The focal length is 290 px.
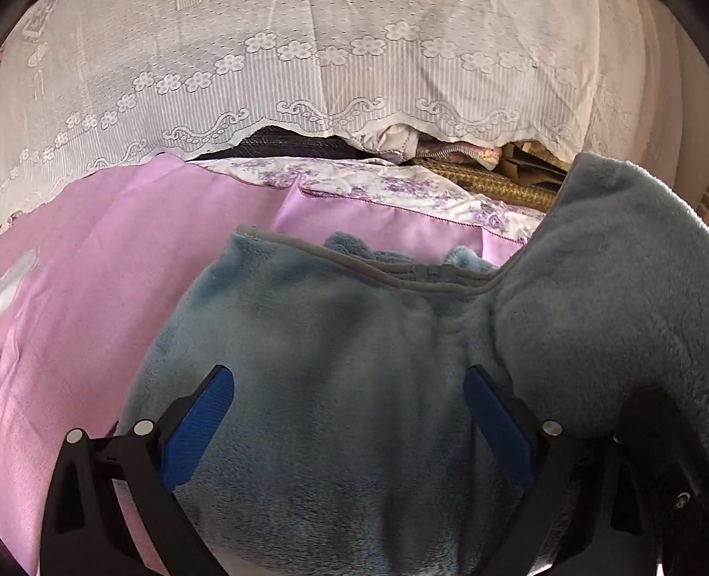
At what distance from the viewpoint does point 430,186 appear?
34.8 centimetres

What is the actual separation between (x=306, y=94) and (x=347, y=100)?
67 mm

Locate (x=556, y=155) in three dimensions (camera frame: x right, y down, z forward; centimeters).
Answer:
(33.8, -22.1, 34.7)

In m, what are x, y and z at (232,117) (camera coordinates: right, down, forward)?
(-0.205, -0.289, 0.385)

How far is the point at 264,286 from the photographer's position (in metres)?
0.170

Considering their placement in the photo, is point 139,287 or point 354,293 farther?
point 139,287

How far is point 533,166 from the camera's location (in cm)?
41.2

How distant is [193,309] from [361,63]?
412 millimetres

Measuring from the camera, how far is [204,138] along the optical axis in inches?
15.88

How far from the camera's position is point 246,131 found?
407mm

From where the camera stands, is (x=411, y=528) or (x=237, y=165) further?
(x=237, y=165)

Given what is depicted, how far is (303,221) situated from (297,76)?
27.4 centimetres

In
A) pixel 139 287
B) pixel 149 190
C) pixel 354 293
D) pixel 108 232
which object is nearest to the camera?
pixel 354 293

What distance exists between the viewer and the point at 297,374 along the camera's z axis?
0.140m

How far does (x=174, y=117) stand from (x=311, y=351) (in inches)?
19.62

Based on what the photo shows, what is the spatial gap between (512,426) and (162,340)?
0.178m

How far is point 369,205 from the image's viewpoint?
0.303 m

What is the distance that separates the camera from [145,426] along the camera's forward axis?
0.061 m

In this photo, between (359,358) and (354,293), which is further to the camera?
(354,293)

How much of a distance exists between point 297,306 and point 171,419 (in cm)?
10.4

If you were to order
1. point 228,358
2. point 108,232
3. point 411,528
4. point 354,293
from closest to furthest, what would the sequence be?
1. point 411,528
2. point 228,358
3. point 354,293
4. point 108,232

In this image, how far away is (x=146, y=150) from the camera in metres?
0.396

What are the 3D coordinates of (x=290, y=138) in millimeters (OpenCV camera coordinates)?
(-109, -256, 432)
